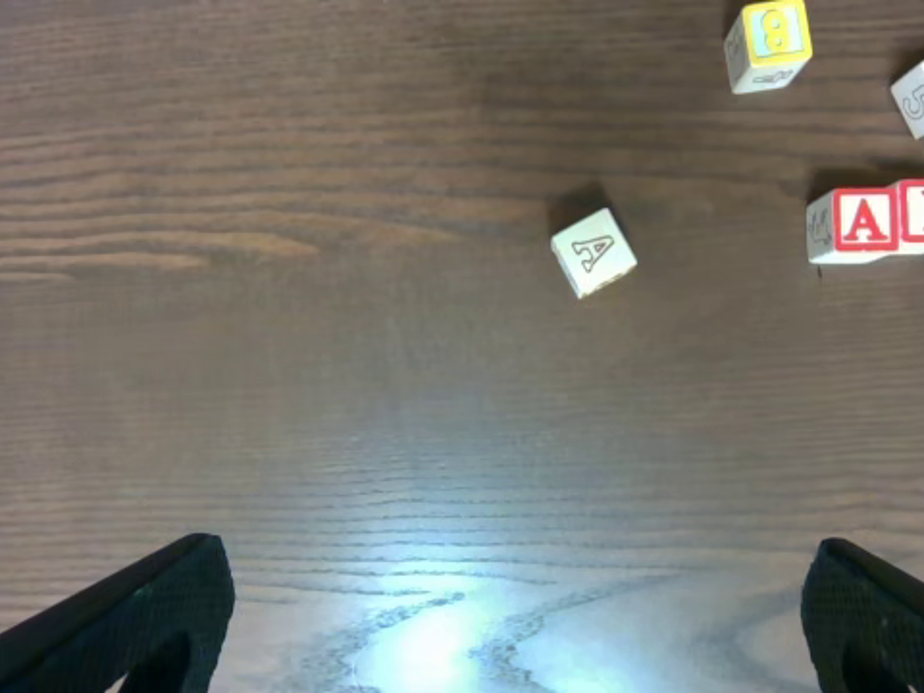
1. is it lined up with the white block located at (x=590, y=247) within 0.89 inches or not
Reply YES or NO.
NO
2. Is the white block located at (x=590, y=247) beyond where the jaws end up after a 10 inches advance along their pointing direction? Reply YES or NO.
NO
